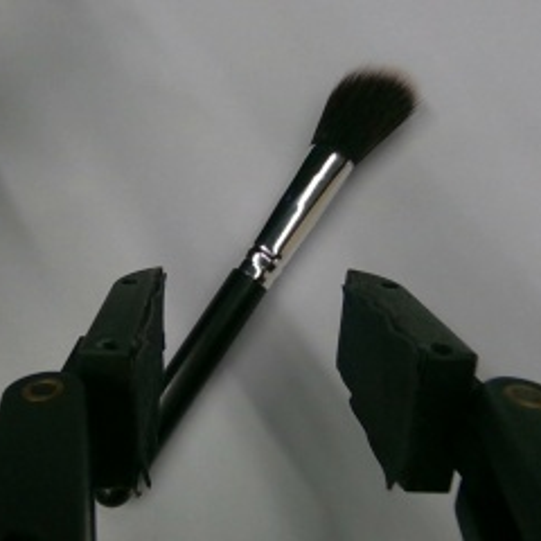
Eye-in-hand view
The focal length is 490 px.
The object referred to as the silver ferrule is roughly 2 inches long.
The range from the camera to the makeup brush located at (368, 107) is 6 inches.
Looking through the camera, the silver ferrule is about 6 inches away.
